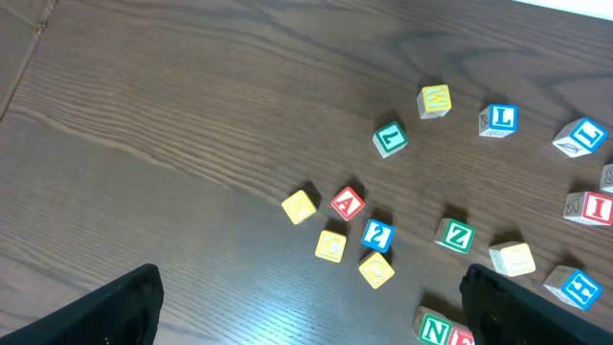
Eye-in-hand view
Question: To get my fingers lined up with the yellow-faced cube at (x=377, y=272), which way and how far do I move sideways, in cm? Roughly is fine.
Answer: 8 centimeters right

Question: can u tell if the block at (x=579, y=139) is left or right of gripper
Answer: right

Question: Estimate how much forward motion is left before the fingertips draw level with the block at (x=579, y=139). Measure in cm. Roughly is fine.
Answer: 25 centimeters

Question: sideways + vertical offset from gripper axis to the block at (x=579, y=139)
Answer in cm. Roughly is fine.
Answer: 30 centimeters right; 5 centimeters down

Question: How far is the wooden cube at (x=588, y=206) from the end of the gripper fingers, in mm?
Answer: 384 millimeters

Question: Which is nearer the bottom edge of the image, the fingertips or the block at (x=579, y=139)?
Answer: the fingertips

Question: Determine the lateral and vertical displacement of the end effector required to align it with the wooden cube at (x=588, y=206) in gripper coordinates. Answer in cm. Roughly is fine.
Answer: 30 centimeters right; 11 centimeters down

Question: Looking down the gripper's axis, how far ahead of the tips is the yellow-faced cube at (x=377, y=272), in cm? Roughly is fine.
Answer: 19 centimeters

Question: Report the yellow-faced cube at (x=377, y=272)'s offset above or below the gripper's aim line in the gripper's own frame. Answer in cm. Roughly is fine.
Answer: 18 centimeters down

